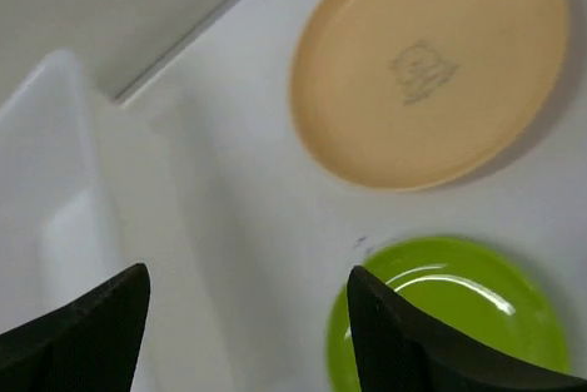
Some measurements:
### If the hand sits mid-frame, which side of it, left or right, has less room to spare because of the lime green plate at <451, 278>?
right

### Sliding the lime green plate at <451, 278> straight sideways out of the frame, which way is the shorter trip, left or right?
right

